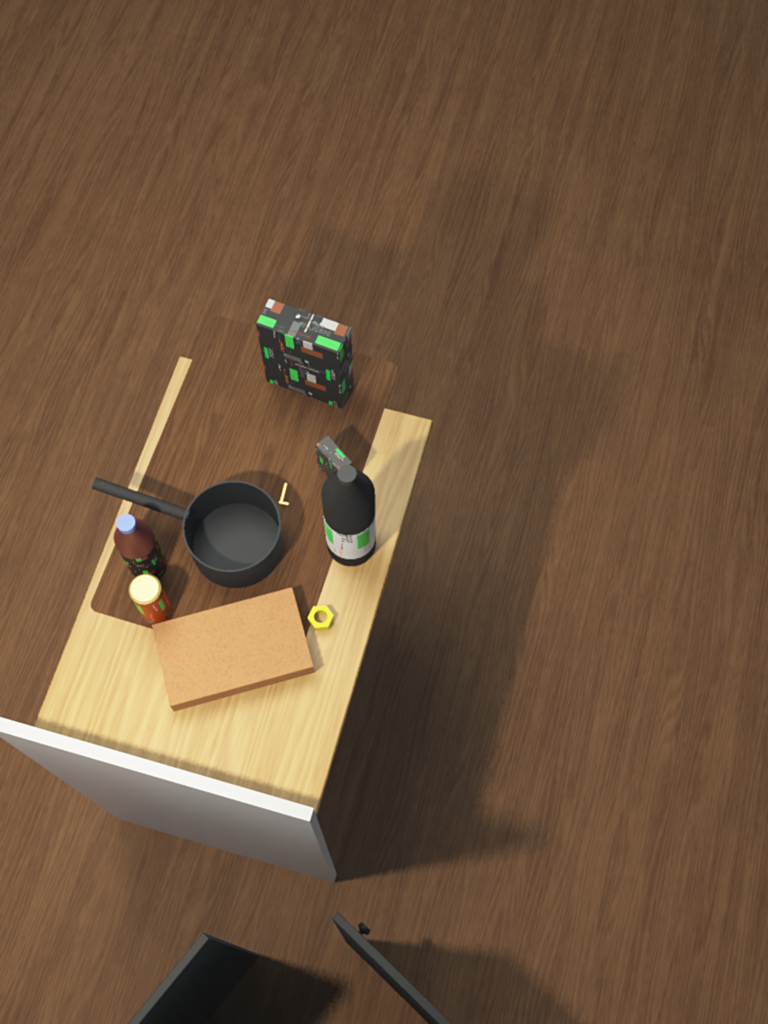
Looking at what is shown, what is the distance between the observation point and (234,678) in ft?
6.663

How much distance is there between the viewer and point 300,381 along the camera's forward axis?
2.234 metres

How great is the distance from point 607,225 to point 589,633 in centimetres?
121.5

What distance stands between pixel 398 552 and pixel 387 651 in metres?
0.261

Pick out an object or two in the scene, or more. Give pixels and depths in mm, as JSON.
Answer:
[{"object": "pot", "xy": [222, 529], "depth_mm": 2173}, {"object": "nut", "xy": [318, 611], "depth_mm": 2105}]

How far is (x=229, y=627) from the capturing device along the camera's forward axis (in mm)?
2065

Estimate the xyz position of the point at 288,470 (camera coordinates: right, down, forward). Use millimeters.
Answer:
(-177, -77, 2222)

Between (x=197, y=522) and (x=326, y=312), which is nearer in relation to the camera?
(x=197, y=522)

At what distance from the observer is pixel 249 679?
6.661 feet

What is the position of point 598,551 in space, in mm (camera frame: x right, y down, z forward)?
(545, 100, 3053)

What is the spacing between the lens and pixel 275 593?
208.8 centimetres

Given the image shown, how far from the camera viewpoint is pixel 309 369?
2175mm

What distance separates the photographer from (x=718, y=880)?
275.1 cm

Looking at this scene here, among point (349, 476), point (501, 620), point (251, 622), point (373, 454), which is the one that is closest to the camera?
point (349, 476)

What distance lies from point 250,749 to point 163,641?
23.7 centimetres

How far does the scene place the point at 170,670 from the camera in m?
2.036

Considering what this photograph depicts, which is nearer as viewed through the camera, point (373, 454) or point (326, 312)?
point (373, 454)

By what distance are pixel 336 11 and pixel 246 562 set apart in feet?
7.479
